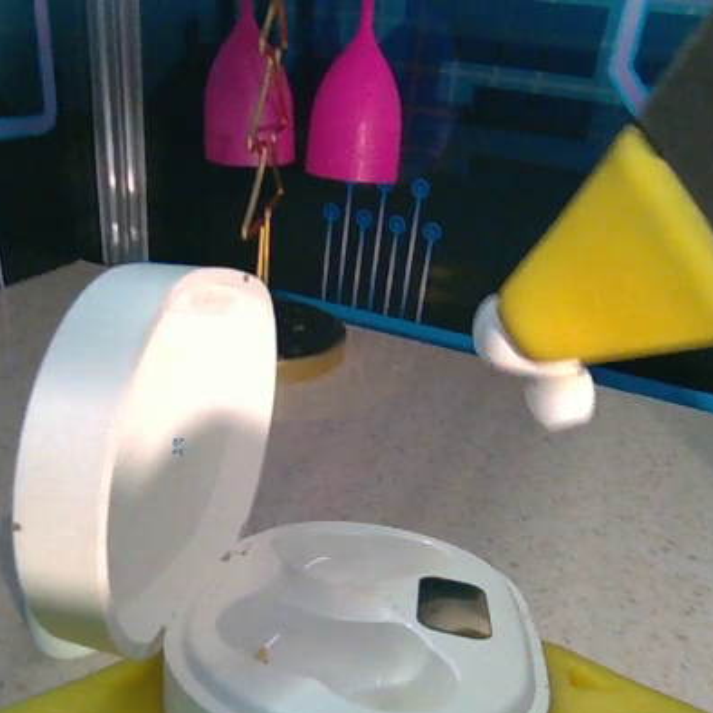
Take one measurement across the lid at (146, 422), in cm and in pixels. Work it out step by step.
Real span ≈ 3.6 cm
Edge pixels: (104, 648), (176, 266)
Span in the image = sqrt((176 - 104)^2 + (648 - 266)^2) = 389 px
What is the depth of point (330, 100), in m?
0.589
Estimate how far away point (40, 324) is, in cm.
63.5
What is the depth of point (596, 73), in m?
0.589
